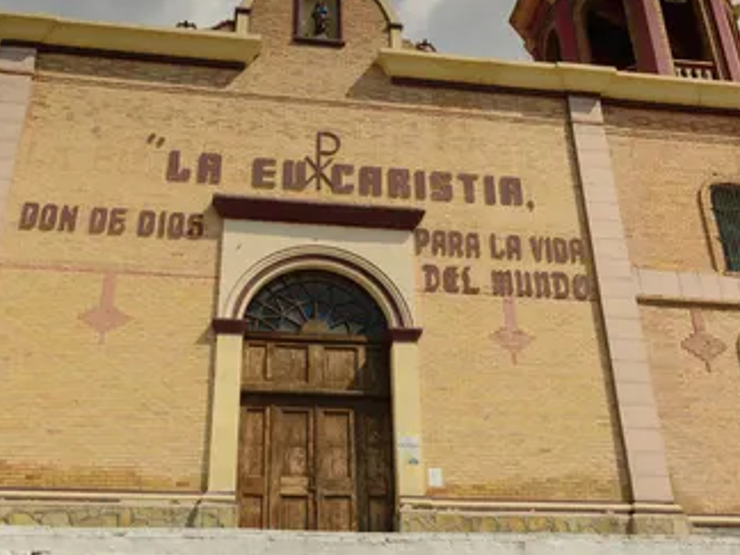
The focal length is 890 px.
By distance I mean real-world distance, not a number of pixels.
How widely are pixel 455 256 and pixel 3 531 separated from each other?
7.74m

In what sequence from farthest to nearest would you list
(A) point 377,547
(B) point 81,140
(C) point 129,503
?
(B) point 81,140 > (C) point 129,503 > (A) point 377,547

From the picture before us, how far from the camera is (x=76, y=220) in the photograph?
12.3 m

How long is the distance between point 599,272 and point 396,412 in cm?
385

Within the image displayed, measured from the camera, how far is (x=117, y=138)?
13.0 meters

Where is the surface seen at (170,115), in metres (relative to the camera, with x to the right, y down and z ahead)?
(-3.03, -2.47, 13.36)

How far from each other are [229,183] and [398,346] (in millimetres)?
3428

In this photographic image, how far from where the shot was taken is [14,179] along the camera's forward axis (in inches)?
491

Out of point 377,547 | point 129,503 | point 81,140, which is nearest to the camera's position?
point 377,547

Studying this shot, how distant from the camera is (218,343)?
38.8 feet

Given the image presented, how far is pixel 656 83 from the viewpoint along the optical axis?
15.1m

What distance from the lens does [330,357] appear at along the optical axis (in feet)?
40.7

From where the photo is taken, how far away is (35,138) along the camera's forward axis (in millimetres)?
12859

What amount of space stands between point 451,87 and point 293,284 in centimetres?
442

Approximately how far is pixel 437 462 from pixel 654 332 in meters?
3.92

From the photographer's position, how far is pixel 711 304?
13468mm

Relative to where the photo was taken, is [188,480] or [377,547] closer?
[377,547]

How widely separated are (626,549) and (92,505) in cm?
641

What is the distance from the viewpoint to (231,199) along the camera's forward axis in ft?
41.1

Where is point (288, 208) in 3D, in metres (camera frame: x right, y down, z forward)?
(-1.16, -0.99, 12.69)

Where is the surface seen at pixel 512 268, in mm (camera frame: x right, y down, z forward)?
(2107, -143, 13167)

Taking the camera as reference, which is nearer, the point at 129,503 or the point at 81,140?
the point at 129,503
